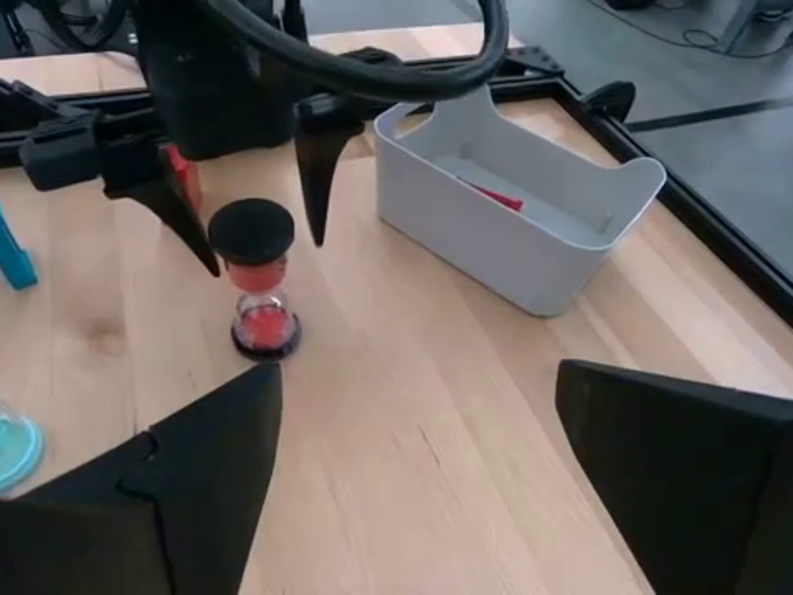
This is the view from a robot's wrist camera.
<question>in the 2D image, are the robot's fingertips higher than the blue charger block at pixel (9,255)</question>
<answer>No.</answer>
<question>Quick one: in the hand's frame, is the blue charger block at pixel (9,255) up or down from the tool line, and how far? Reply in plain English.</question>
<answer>The TCP, moving up or down in the tool frame to center on the blue charger block at pixel (9,255), needs to go 4.3 cm down.</answer>
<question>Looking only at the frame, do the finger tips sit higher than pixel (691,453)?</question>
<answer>Yes.</answer>
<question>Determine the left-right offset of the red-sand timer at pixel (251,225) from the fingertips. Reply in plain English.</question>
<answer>For the red-sand timer at pixel (251,225): 7.8 cm to the left.</answer>
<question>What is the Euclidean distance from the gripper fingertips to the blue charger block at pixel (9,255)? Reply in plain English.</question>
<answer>Something like 35.1 cm.</answer>
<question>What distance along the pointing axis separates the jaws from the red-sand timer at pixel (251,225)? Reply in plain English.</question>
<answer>Roughly 19.0 cm ahead of the tips.</answer>
